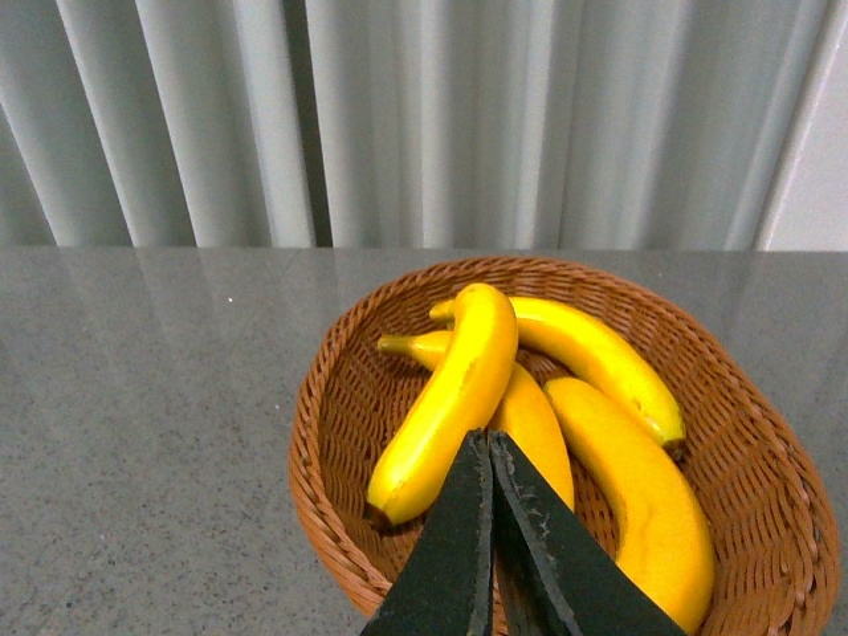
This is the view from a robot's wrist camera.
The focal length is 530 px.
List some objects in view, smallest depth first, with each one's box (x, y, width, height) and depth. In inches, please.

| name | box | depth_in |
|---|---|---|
| yellow banana | [545, 378, 171, 257] | 8.8 |
| brown wicker basket | [289, 257, 551, 379] | 9.9 |
| yellow banana | [366, 284, 152, 242] | 11.6 |
| yellow banana | [378, 330, 196, 180] | 12.2 |
| yellow banana | [431, 297, 254, 161] | 14.2 |
| gray curtain | [0, 0, 827, 249] | 24.3 |

